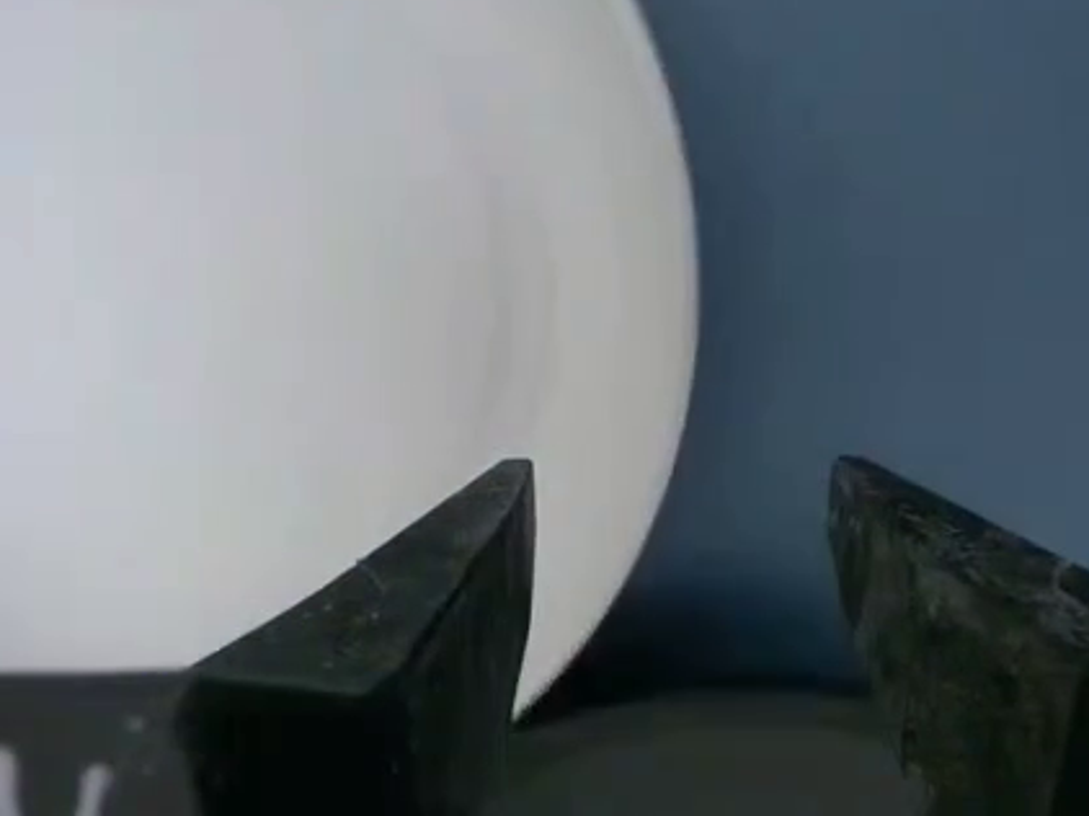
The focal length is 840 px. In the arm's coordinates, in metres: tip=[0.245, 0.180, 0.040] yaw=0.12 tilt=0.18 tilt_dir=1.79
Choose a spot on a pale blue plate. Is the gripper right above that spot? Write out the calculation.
Pale blue plate: pixel (174, 275)
Going straight down, the gripper lands at: (680, 427)
Offset right in the picture ≈ -0.088 m
Offset up in the picture ≈ 0.028 m
Picture right, in the arm's axes = (cos(yaw), sin(yaw)) = (cos(0.12), sin(0.12)) = (0.993, 0.120)
Picture up, in the arm's axes = (-sin(yaw), cos(yaw)) = (-0.120, 0.993)
Move = offset right × picture right + offset up × picture up = -0.088 × (0.993, 0.120) + 0.028 × (-0.120, 0.993) = (-0.091, 0.017) m
Goal = tip + move = (0.245, 0.180) + (-0.091, 0.017) = (0.154, 0.197) m
Distance to move = √((-0.091)² + 0.017²) = 0.093 m
Lined up (within 0.02 m)? 0.093 ≥ 0.02, so no
